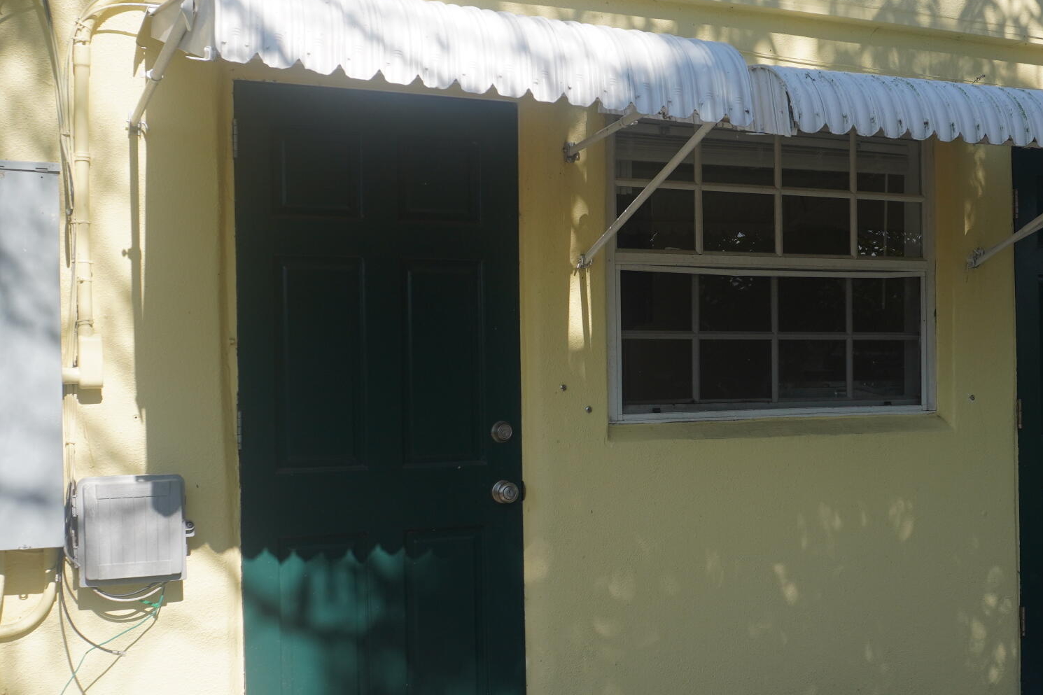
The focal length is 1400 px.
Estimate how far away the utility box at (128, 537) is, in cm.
351.9
